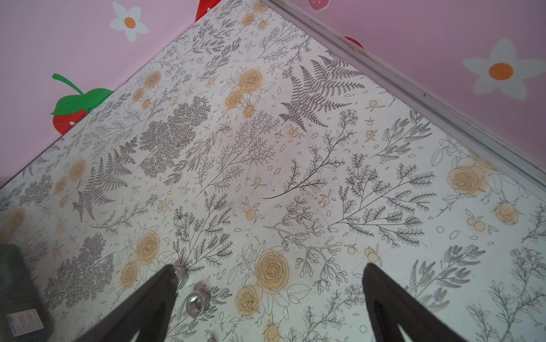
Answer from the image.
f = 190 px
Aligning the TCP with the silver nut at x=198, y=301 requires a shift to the left.
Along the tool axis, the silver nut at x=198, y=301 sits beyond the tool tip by 7.5 centimeters.
